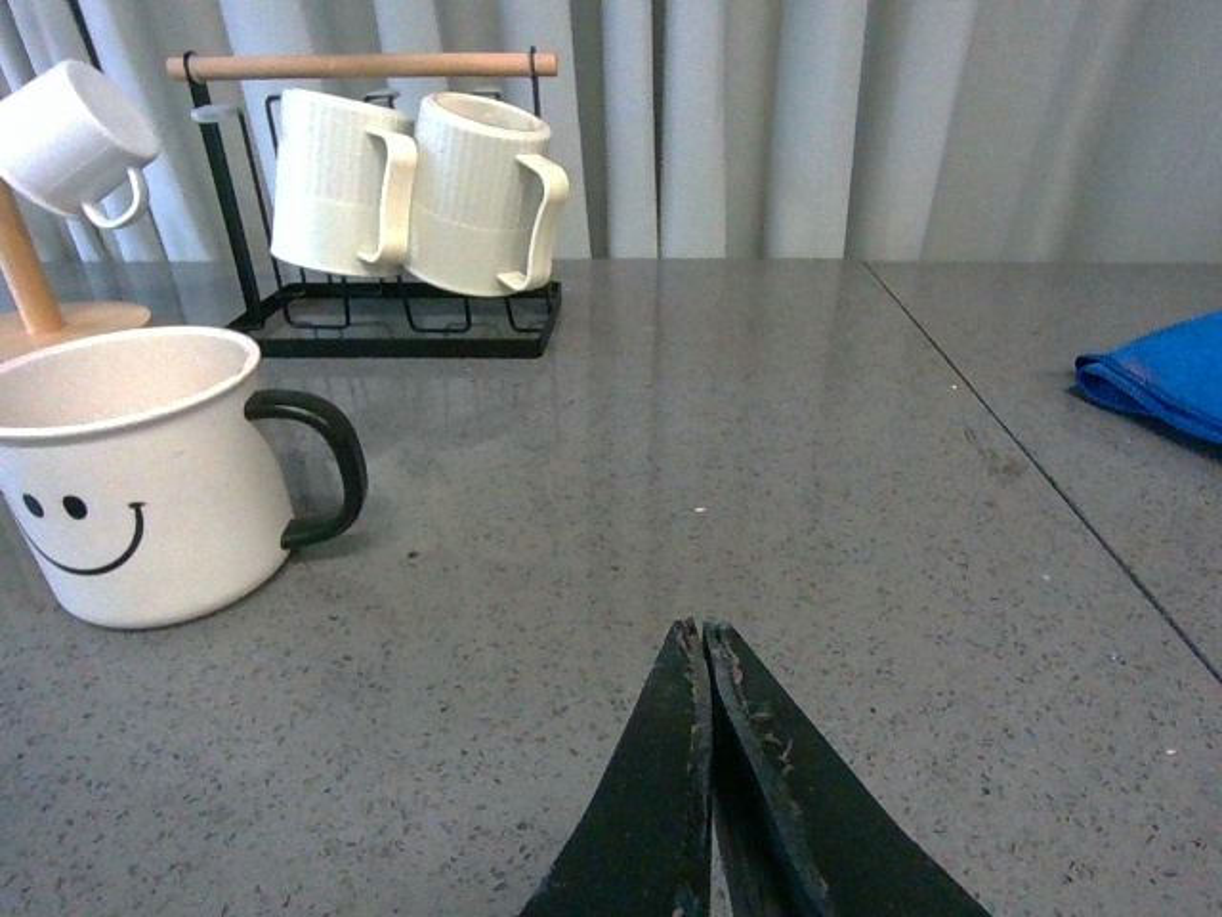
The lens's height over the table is 193 millimetres.
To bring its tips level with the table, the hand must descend 123 millimetres.
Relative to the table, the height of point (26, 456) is 80 millimetres.
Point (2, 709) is 0 millimetres above the table.
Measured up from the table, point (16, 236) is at 77 millimetres.
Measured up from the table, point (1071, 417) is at 0 millimetres.
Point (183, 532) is 43 millimetres above the table.
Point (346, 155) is 131 millimetres above the table.
